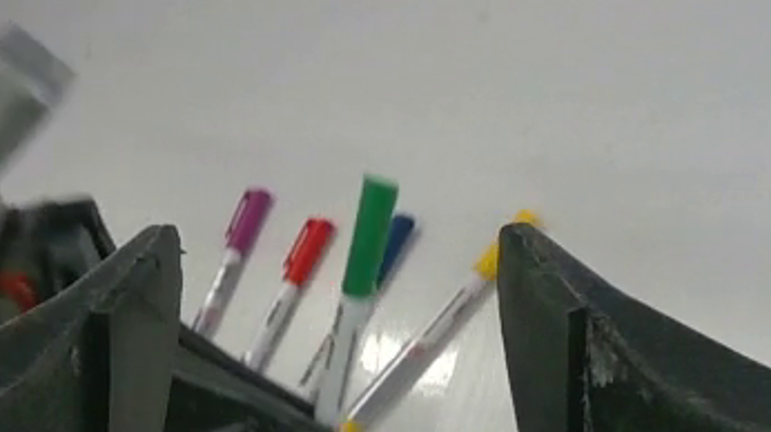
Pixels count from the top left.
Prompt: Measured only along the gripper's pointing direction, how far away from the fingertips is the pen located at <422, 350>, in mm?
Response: 106 mm

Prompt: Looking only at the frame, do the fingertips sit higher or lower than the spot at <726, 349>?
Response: higher

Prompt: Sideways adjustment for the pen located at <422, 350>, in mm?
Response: right by 38 mm

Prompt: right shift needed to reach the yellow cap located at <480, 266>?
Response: yes

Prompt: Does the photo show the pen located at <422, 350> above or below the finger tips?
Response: below

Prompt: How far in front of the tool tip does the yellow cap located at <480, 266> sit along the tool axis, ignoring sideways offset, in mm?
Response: 144 mm

